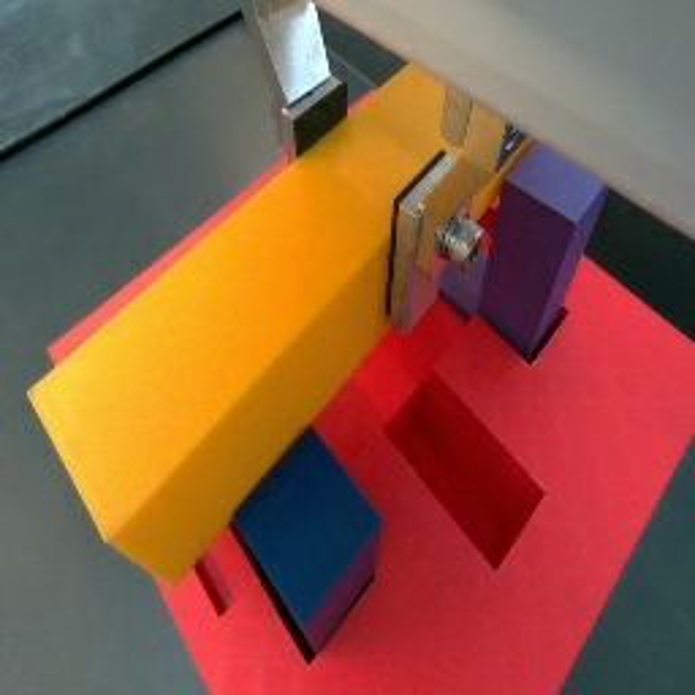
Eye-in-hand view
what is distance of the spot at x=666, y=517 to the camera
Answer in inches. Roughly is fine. Roughly 9in
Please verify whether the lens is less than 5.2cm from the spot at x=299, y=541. Nope
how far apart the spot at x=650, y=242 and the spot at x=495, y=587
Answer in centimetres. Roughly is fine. Roughly 20cm
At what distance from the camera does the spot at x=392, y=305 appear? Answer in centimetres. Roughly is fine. Roughly 13cm
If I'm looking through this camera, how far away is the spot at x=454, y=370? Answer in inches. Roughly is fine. Roughly 8in
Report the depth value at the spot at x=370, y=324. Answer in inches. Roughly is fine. Roughly 5in
